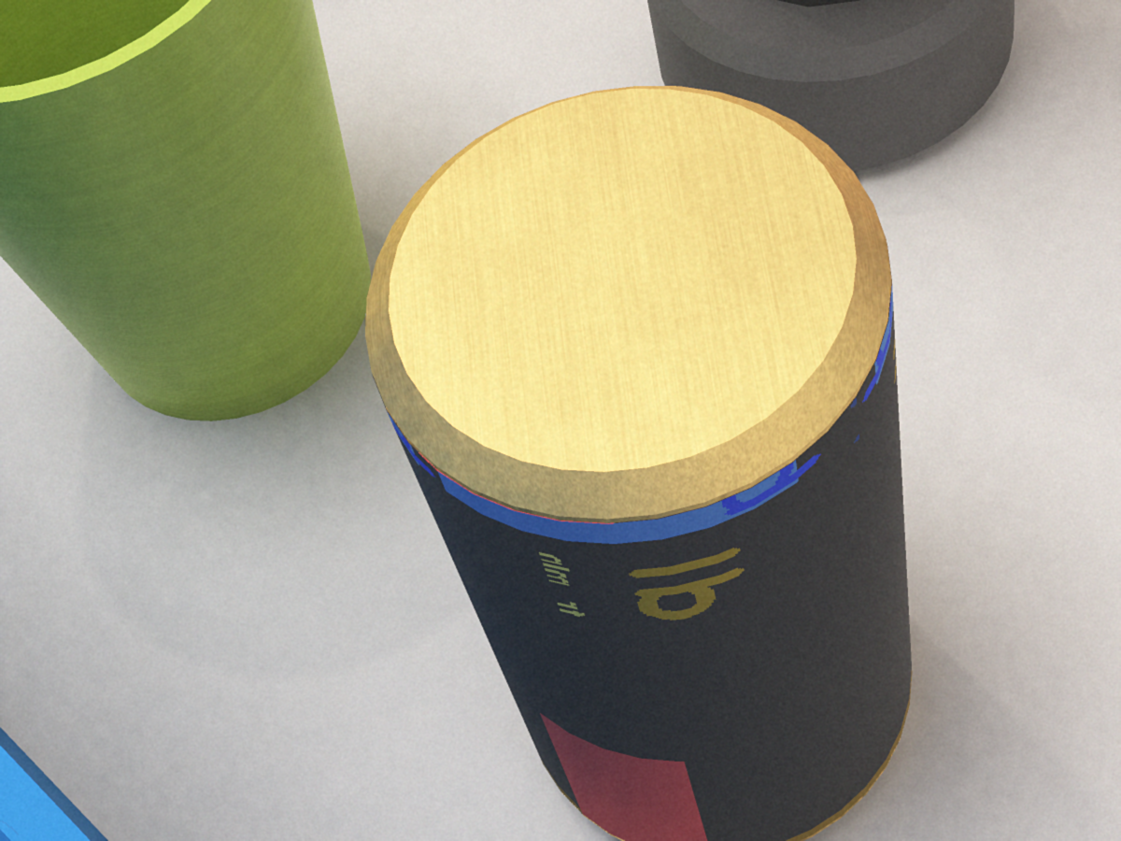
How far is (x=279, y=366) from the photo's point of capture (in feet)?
1.28

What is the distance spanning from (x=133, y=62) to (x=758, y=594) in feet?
0.41

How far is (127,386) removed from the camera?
397 mm

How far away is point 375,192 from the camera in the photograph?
0.42 metres

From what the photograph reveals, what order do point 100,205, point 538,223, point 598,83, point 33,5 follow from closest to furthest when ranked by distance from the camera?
point 538,223
point 100,205
point 33,5
point 598,83

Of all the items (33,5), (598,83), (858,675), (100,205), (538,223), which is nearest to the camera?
(538,223)

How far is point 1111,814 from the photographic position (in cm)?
32.9

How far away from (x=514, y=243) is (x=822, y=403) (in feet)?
0.15

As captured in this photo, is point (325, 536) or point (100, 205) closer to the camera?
point (100, 205)

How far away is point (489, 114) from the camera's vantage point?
1.414 ft

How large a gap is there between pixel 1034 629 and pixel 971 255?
80mm

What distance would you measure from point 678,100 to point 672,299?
0.103 ft

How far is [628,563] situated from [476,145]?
6.0 centimetres

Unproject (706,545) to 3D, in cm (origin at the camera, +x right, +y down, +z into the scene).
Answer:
(1.7, 1.5, 24.4)

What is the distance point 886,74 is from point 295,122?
112 mm

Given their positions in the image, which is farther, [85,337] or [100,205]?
[85,337]

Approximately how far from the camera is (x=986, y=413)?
37.2 cm

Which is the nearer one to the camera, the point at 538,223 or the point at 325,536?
the point at 538,223

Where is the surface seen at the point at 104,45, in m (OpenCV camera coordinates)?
(-0.088, -0.072, 0.392)

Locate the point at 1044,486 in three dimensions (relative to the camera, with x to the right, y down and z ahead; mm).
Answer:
(86, 12, 362)

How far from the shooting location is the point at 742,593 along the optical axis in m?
0.26

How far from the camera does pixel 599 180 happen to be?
10.18 inches

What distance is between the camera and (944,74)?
387 millimetres
